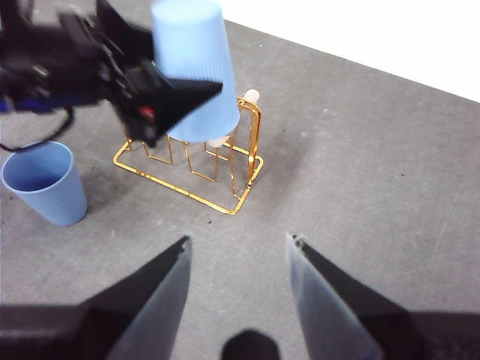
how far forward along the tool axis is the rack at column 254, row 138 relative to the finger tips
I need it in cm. roughly 32.5 centimeters
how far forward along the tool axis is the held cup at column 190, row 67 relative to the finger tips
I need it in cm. roughly 19.4 centimeters
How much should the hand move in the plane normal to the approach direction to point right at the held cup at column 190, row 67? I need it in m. 0.047 meters left and 0.056 meters up
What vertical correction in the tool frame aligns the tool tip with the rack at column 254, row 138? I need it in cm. 4.0 centimeters down
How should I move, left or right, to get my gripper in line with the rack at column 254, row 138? right
